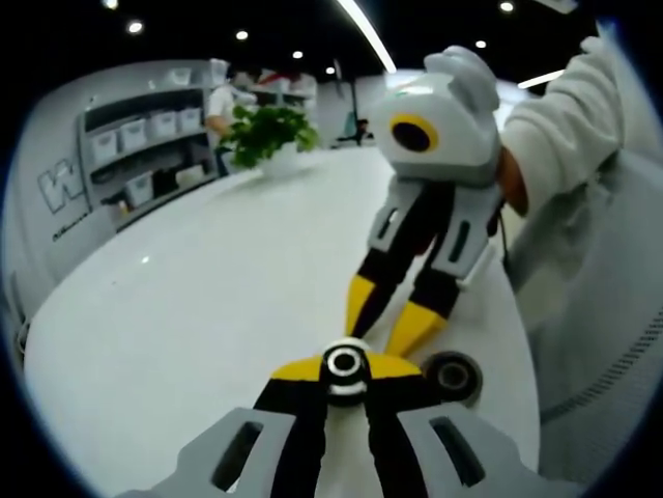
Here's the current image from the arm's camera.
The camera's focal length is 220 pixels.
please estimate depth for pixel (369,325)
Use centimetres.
Somewhere near 14.5 centimetres.
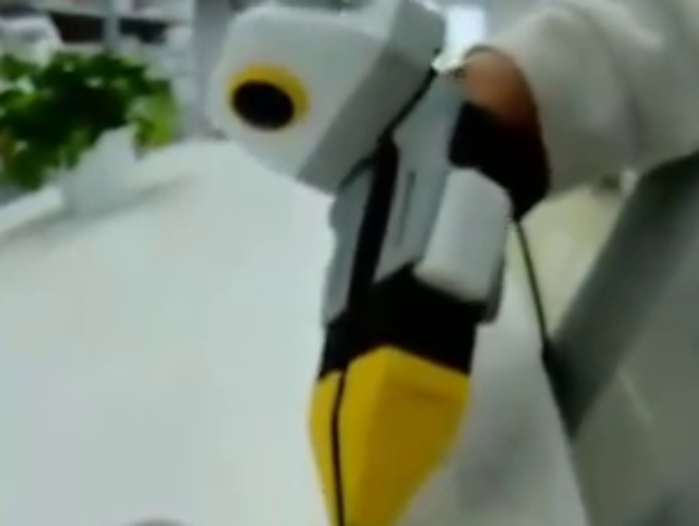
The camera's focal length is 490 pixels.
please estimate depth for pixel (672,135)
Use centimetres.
Somewhere near 18.7 centimetres.
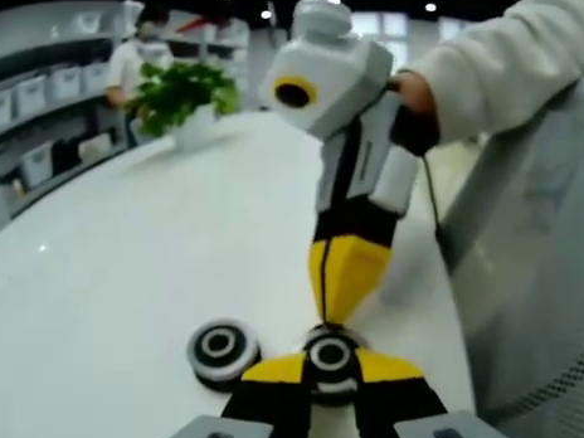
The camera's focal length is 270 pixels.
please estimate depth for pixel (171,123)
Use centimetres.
Somewhere near 70.1 centimetres.
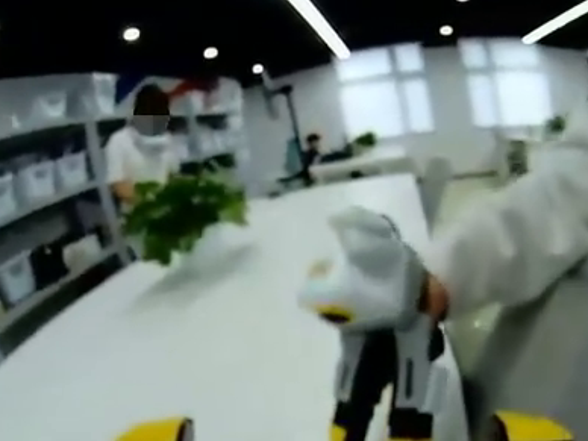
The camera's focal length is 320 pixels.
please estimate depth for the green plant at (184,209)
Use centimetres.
Somewhere near 77.9 centimetres.
